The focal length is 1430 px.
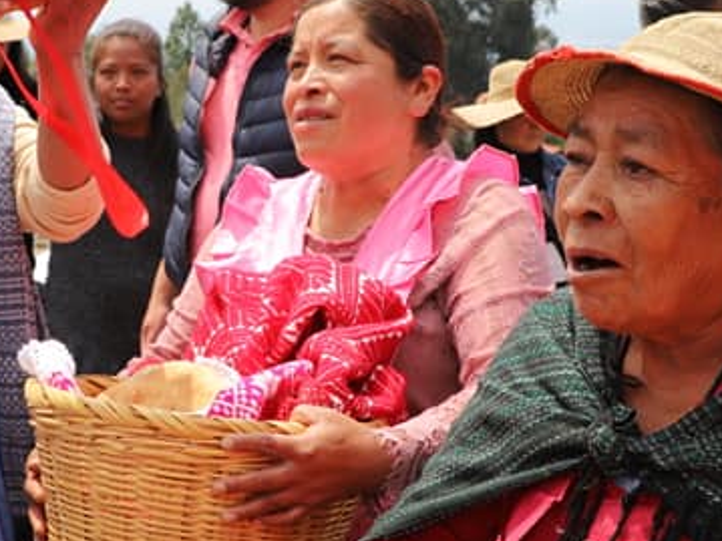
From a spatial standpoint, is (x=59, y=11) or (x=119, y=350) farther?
(x=119, y=350)

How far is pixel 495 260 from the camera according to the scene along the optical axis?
284 centimetres

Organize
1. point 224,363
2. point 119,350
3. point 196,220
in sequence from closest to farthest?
point 224,363 → point 196,220 → point 119,350

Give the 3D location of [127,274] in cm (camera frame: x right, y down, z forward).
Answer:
(-99, 2, 603)

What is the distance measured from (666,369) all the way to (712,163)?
345 mm

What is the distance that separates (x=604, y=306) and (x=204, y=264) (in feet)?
3.80

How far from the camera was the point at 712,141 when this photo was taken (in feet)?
7.32

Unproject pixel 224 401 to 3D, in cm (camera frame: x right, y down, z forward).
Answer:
(-24, 23, 253)

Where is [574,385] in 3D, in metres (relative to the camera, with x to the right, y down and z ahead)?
(0.34, 0.18, 2.35)

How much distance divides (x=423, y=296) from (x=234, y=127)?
1867 mm

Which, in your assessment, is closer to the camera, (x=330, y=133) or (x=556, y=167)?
(x=330, y=133)

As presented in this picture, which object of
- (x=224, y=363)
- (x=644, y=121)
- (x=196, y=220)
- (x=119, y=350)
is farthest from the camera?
(x=119, y=350)

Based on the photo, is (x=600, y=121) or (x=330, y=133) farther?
(x=330, y=133)

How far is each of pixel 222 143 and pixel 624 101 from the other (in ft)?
8.30

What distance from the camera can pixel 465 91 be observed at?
3734cm

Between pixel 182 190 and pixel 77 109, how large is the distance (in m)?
2.18

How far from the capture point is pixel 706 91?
214 cm

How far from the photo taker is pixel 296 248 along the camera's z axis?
10.2 ft

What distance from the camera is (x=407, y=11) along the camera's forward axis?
317 cm

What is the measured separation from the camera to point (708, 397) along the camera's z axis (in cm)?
228

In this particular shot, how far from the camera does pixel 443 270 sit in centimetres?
285

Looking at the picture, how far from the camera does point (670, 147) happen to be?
87.4 inches

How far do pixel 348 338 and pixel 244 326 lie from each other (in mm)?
238
